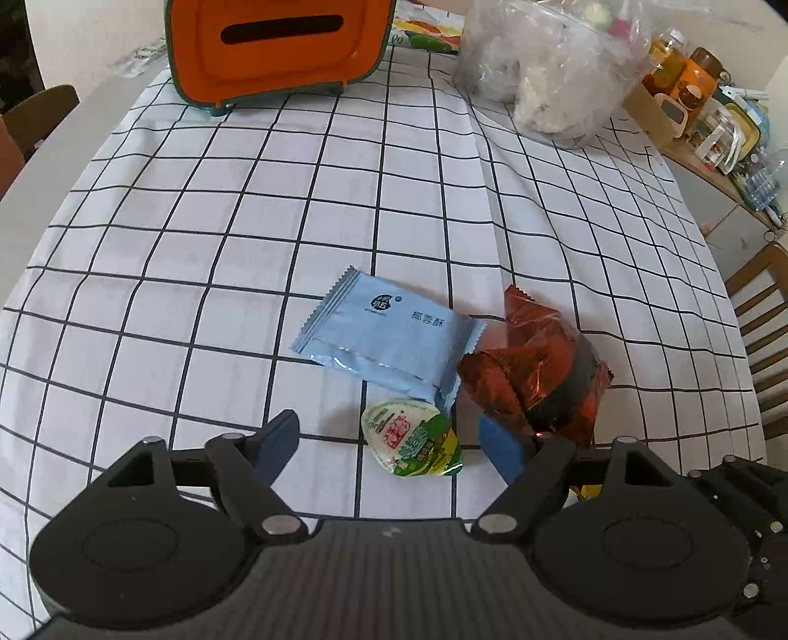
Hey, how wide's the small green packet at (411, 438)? 1.6 inches
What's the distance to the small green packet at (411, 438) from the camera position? 6.4 inches
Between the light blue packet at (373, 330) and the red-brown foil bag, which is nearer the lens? the red-brown foil bag
